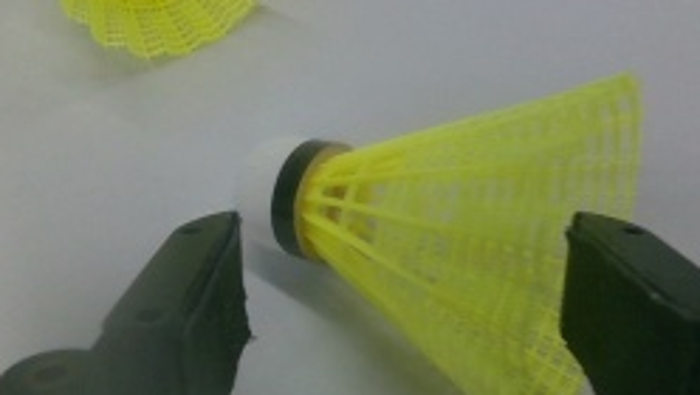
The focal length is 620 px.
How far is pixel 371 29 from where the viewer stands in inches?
7.65

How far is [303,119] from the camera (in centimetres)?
17.2

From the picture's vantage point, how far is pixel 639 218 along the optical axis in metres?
0.148

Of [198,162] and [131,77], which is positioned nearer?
[198,162]

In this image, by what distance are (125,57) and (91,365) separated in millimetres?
145

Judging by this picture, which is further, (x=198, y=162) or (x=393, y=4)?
(x=393, y=4)

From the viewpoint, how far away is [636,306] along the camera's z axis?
7.4cm

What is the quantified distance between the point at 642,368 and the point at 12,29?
208 millimetres

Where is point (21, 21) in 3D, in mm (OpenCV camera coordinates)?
(-109, -58, 204)

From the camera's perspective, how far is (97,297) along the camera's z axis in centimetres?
13.9

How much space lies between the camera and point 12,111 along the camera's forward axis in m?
0.179

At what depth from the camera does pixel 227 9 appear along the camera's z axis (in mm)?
197

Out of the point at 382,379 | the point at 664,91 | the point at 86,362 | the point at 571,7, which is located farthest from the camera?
the point at 571,7

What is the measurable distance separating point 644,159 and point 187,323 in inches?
5.24

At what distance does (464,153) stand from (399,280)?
22mm

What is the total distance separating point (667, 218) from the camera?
148 mm

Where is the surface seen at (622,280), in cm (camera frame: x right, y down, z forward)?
(3.5, 1.1, 7.7)
